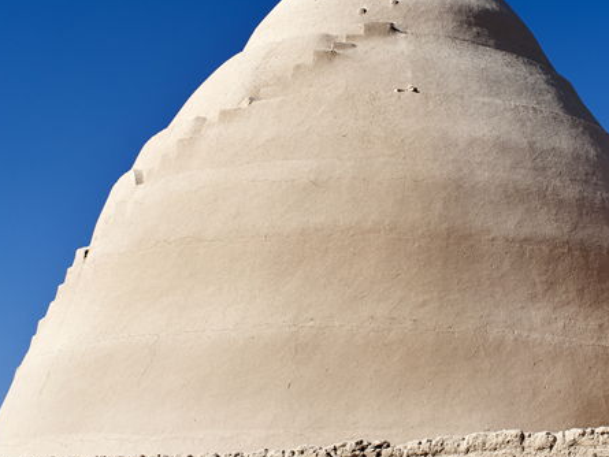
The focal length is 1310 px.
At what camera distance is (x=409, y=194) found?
15341mm

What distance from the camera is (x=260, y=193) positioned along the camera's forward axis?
51.8 ft

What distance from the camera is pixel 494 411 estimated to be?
13667 millimetres

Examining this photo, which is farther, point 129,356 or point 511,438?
point 129,356

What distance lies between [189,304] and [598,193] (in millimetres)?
5195

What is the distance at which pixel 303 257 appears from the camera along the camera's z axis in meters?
15.0

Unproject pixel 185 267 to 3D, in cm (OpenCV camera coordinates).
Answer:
(-139, 46, 1555)

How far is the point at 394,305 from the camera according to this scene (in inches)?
571

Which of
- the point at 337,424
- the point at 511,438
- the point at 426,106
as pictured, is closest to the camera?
the point at 511,438

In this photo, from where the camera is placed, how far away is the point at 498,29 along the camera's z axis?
1869 centimetres

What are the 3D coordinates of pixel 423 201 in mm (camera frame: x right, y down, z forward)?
(1387, -311, 15278)

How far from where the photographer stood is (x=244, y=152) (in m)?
16.4

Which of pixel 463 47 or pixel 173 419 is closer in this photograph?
pixel 173 419

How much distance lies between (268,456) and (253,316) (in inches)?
120

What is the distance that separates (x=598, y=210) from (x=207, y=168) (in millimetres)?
4873

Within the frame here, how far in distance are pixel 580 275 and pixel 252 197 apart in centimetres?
399

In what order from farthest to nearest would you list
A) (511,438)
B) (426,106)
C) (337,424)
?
(426,106) → (337,424) → (511,438)

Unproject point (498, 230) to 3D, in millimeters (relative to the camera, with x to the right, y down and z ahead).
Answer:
(2245, 24, 15105)

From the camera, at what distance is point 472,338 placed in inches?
558

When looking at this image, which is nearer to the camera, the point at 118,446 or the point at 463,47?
the point at 118,446

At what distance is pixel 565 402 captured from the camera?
45.5ft

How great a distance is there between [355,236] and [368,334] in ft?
4.45

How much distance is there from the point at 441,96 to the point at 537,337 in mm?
3727
